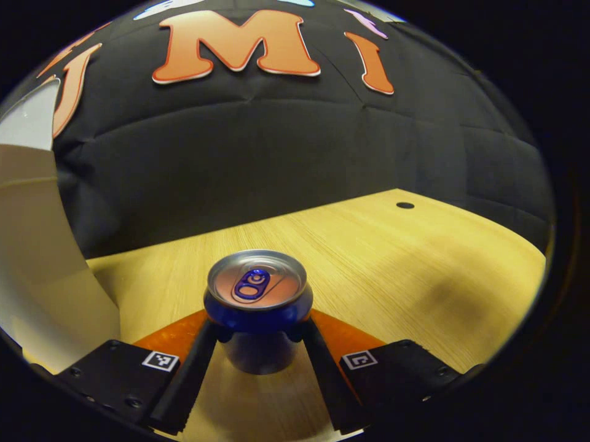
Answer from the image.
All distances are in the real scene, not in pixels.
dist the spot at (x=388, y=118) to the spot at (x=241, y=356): 68 centimeters.
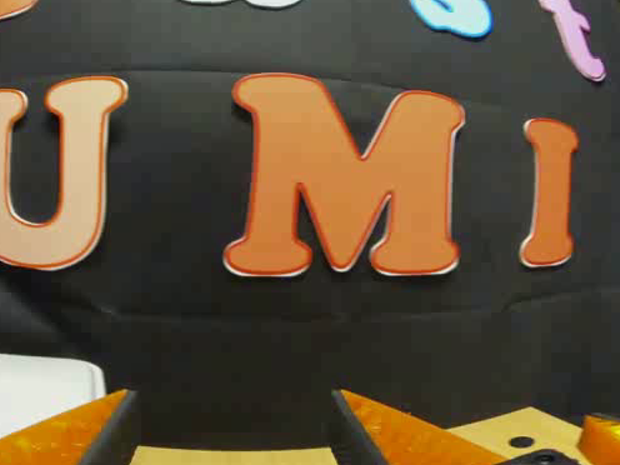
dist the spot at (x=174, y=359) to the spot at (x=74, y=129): 43 centimeters.
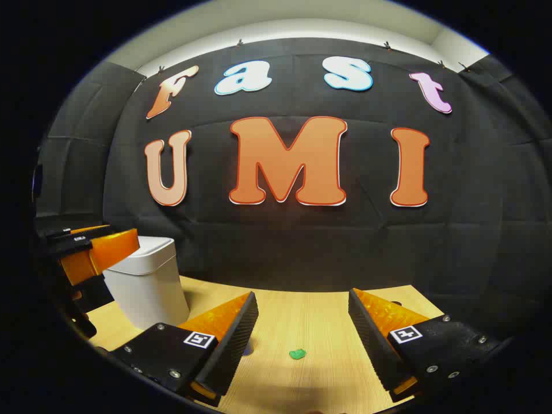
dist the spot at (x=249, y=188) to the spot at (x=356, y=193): 35 centimeters.
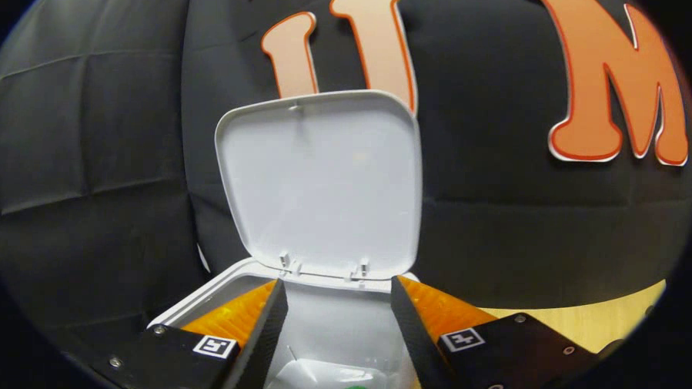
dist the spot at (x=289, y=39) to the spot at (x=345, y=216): 40 centimeters.
